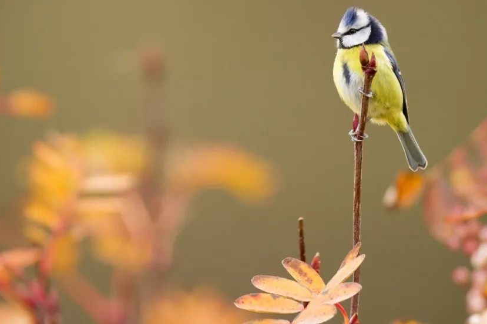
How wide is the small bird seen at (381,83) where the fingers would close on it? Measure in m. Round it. 0.04
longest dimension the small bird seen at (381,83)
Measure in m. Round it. 0.11
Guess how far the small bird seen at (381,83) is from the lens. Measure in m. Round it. 0.70
